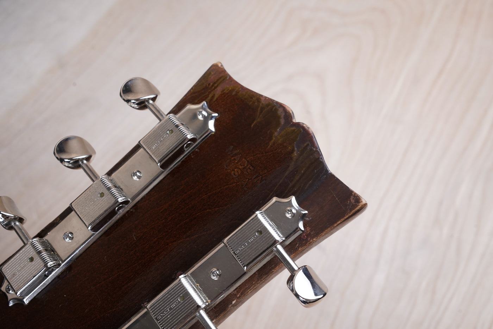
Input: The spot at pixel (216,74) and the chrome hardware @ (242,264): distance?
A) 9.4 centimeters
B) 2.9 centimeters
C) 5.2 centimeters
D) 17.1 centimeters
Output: A) 9.4 centimeters
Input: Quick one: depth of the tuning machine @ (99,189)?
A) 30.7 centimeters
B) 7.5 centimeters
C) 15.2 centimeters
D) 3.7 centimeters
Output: A) 30.7 centimeters
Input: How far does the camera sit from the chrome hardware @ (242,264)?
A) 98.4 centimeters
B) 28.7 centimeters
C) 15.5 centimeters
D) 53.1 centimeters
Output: B) 28.7 centimeters
